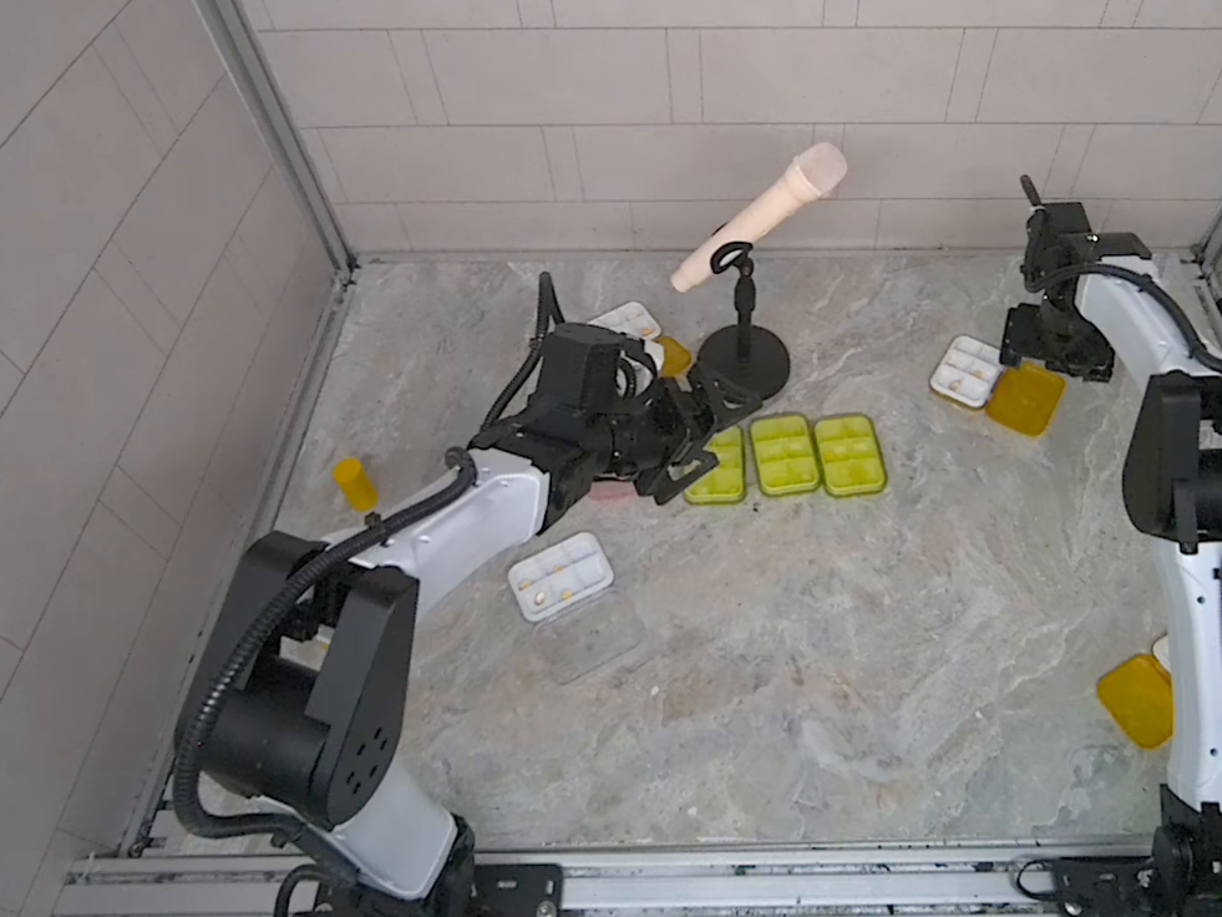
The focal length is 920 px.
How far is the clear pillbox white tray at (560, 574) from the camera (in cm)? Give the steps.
Edges: (508, 596), (612, 553)
Real size ~ 10.8 cm
Apparent size = sqrt((612 - 508)**2 + (596 - 553)**2) = 113 px
Distance from the camera = focal length * real size / apparent size = 920 * 10.8 / 113 = 87.9 cm
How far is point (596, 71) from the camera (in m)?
1.056
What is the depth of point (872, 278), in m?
1.212
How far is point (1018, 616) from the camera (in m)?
0.912
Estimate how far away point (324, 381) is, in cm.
108.6
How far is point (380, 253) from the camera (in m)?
1.245
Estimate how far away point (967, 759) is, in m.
0.826
